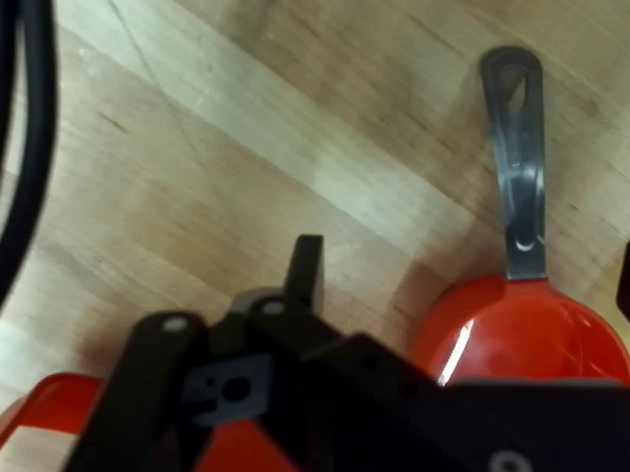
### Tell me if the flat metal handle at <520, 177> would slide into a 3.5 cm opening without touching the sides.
Yes.

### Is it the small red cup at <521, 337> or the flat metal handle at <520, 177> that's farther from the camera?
The small red cup.

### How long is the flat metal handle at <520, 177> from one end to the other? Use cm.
Approx. 7.7 cm.

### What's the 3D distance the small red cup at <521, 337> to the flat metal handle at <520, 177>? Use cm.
Approx. 6.9 cm.

